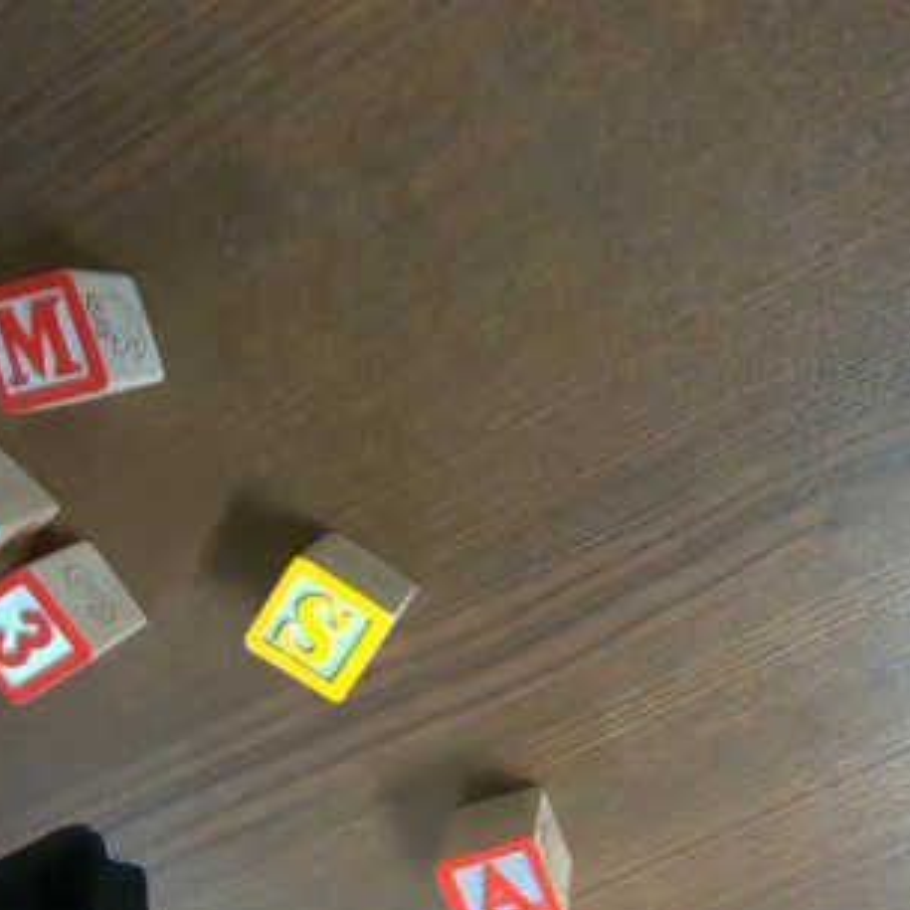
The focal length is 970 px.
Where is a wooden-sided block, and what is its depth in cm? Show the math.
Position in the image: (58, 323)
Edges: (47, 276), (78, 400)
Size in pixels = √((78 − 47)² + (400 − 276)²) = 128 px
Real size ≈ 3.1 cm
Distance = focal length × real size / size in pixels = 970 × 3.1 / 128 = 23.5 cm
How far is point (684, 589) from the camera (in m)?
0.283
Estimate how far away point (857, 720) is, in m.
0.291
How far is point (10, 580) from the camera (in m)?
0.256
